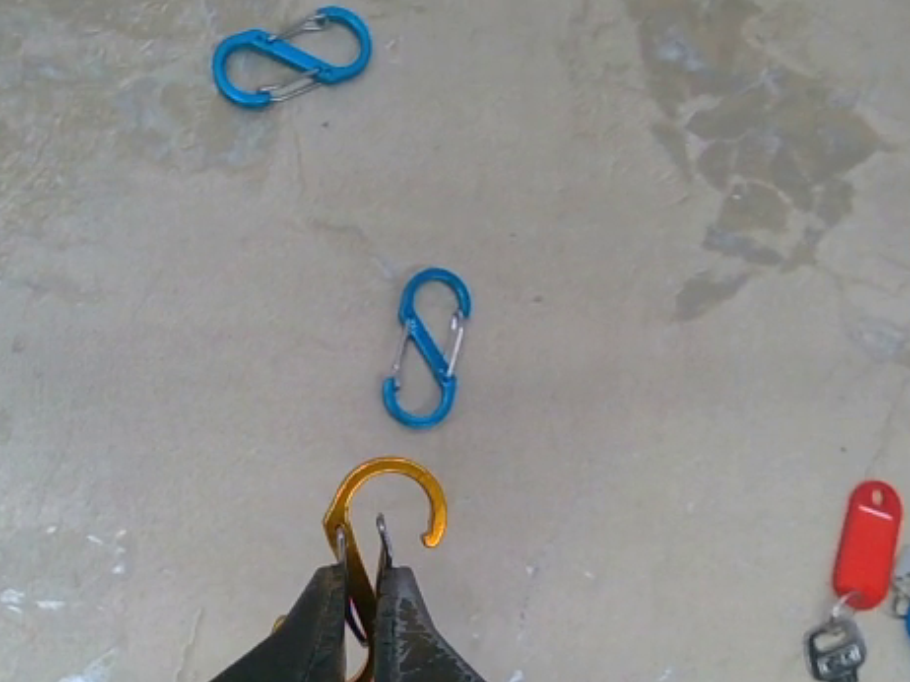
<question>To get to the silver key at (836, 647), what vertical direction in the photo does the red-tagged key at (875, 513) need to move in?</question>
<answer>down</answer>
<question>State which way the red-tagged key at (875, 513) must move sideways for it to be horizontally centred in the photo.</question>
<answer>left</answer>
